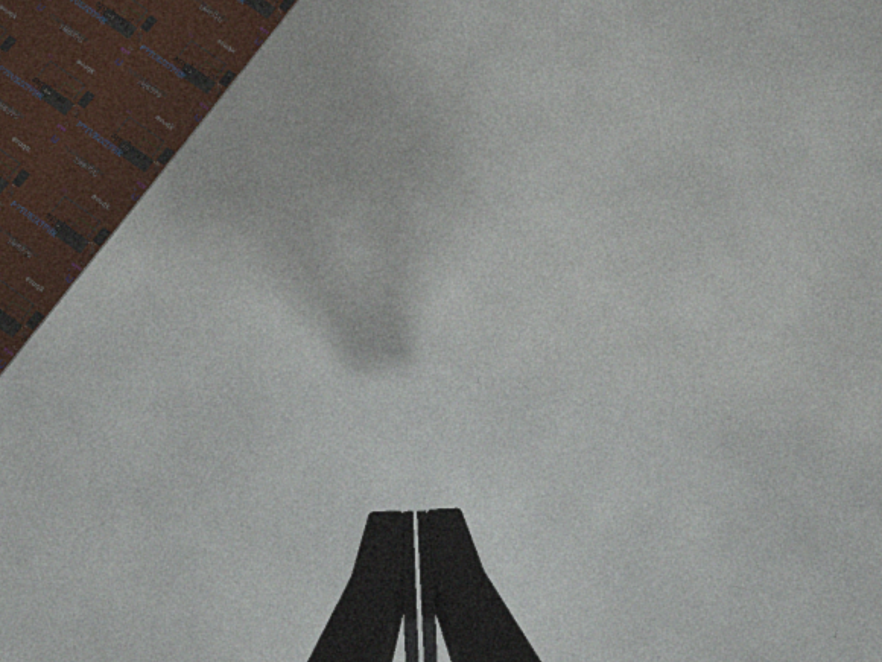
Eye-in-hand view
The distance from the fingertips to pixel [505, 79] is 16.5 cm.
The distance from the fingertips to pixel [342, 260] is 10.0 cm.
